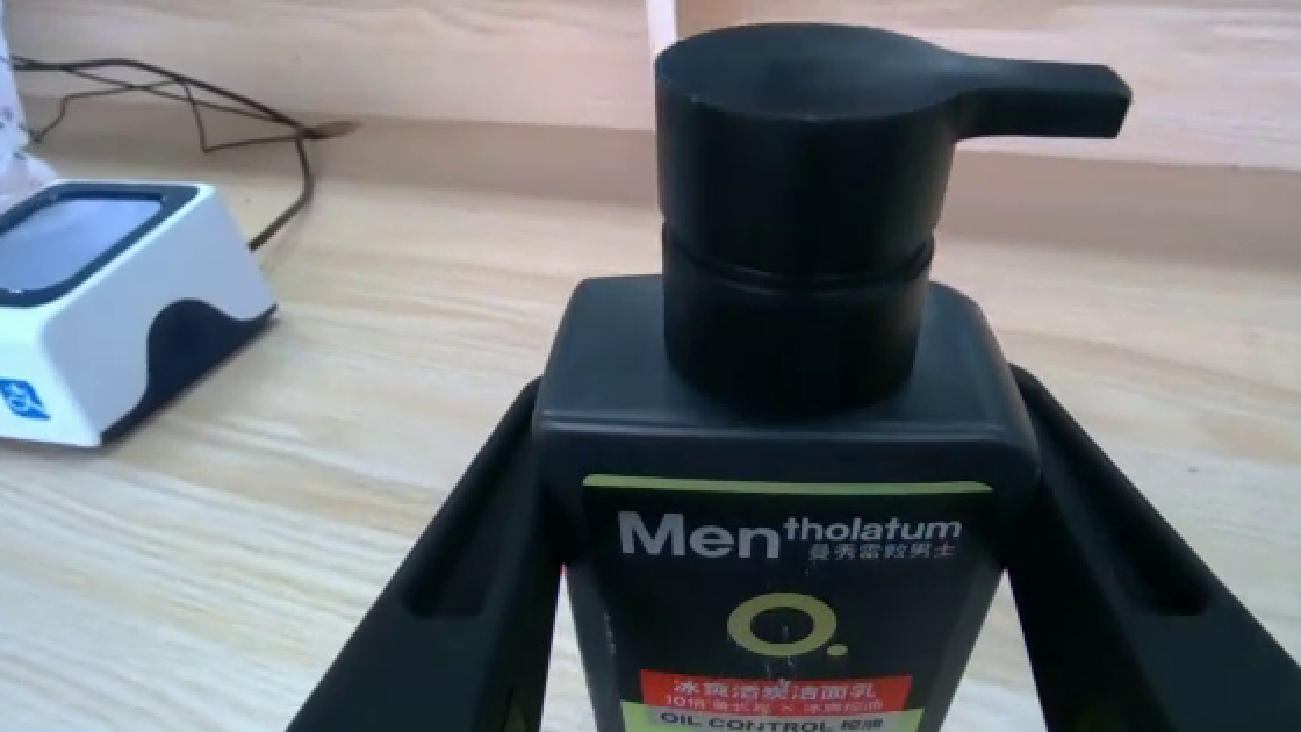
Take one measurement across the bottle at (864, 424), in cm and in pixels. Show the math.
Actual span ≈ 6.1 cm
Endpoints: (553, 349), (1036, 466)
Span in pixels = √((1036 - 553)² + (466 - 349)²) = 497 px
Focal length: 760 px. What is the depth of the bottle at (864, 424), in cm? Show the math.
Depth = focal length · actual span / span in pixels = 760 · 6.1 / 497 = 9.3 cm
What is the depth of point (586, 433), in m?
0.09
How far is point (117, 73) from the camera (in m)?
0.67
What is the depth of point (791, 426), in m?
0.09
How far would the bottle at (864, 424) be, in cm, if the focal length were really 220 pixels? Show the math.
Depth = focal length · actual span / span in pixels = 220 · 6.1 / 497 = 2.7 cm
